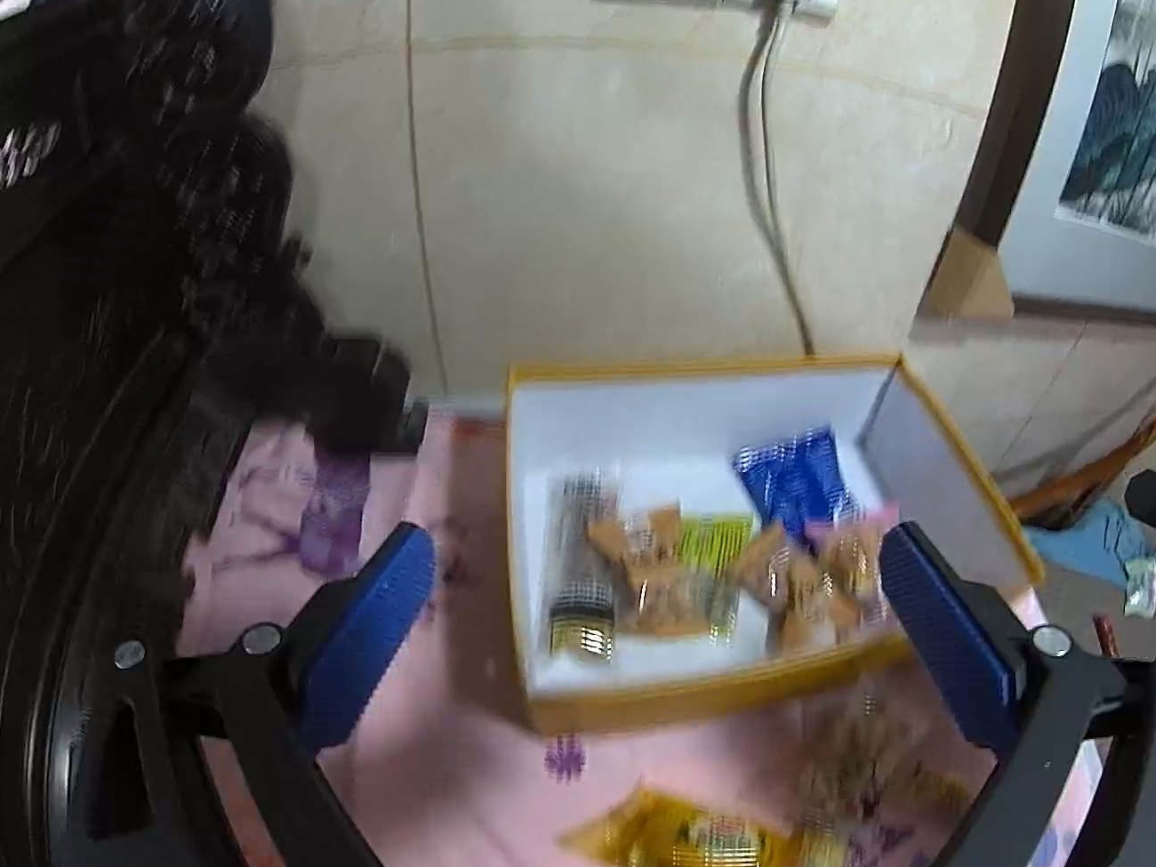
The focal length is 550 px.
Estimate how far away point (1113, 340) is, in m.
0.608
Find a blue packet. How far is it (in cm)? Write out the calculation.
Position in the image: (796, 487)
Edges: (755, 504), (841, 473)
Apparent span = √((841 − 755)² + (504 − 473)²) = 91 px
Real span ≈ 7.6 cm
Depth = focal length × real span ÷ apparent span = 550 × 7.6 ÷ 91 = 45.9 cm
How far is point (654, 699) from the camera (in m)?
0.231
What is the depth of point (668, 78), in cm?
35.1
